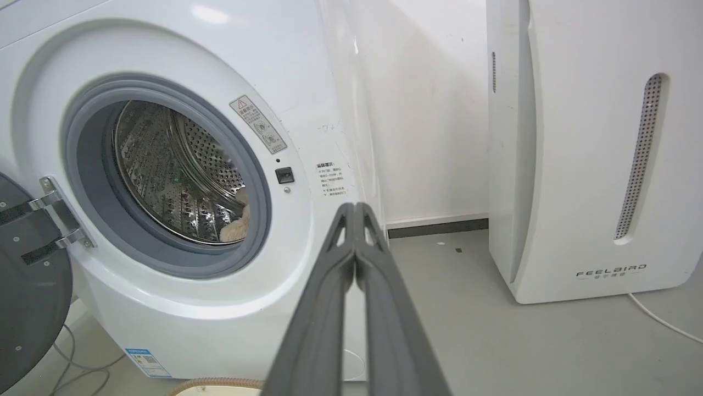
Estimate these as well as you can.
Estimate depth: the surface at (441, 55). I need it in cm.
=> 73 cm.
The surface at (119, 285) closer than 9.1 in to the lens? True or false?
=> False.
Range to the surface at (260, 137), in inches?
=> 14 in.
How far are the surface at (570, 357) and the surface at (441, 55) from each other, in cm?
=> 76 cm.
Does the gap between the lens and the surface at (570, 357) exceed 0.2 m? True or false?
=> True.
